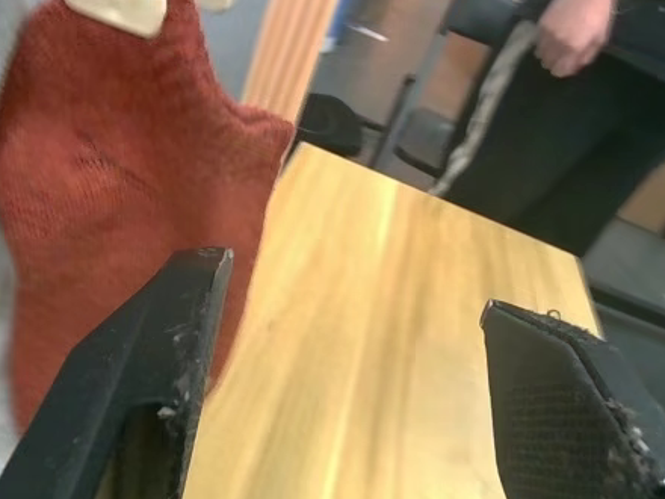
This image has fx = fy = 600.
* **farther-by point [535, 52] vs point [579, 377]:** 75.1 centimetres
* **farther-by point [239, 437] vs point [578, 409]:** 25.1 centimetres
* **farther-by the person at [590, 37] vs point [150, 490]:** 71.3 centimetres
* **point [605, 454] or point [487, 238] farther away:** point [487, 238]
* **line length the person at [590, 37] to point [605, 454]:** 82.6 centimetres
